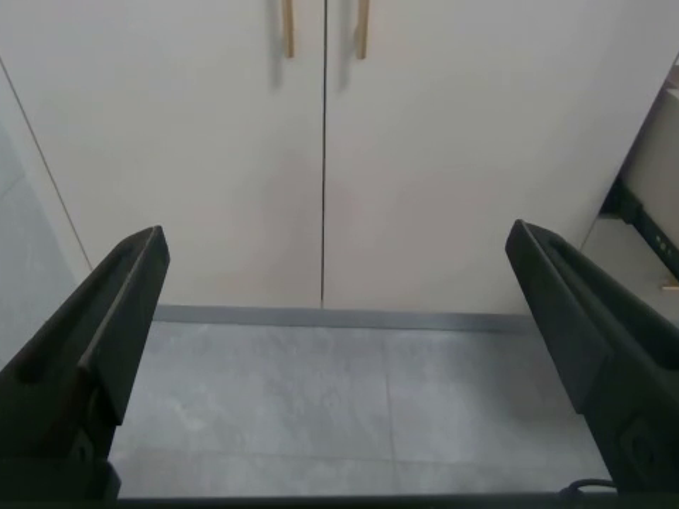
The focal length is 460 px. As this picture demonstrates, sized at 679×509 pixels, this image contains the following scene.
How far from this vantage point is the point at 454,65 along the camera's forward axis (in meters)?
0.56

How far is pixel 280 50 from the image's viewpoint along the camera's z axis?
1.766 feet

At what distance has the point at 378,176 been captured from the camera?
2.187 feet

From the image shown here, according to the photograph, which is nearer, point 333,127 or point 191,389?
point 333,127

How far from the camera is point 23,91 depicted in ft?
1.82

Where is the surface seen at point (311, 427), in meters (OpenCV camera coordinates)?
(-0.051, 0.313, 0.821)

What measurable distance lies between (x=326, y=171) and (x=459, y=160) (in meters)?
0.19

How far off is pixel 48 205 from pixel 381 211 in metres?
0.52

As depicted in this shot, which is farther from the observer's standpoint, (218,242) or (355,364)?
(355,364)

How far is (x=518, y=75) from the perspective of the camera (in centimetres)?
57.0

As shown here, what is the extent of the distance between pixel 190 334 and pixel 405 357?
0.46 meters

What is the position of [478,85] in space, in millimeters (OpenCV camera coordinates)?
(170, -208, 577)

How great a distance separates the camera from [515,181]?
2.223 feet

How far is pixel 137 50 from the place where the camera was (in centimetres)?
52.9

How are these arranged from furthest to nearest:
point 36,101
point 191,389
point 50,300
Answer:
point 191,389
point 50,300
point 36,101

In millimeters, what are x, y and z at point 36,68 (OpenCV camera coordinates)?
(-375, -231, 537)

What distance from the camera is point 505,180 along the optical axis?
0.68 metres

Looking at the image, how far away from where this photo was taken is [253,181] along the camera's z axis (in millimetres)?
665

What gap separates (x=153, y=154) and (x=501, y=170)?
0.49m

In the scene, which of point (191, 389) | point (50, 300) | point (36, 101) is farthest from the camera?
point (191, 389)

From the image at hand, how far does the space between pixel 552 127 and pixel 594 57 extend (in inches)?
3.65

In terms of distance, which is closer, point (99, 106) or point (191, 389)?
point (99, 106)

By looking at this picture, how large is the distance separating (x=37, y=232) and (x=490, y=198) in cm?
68.8
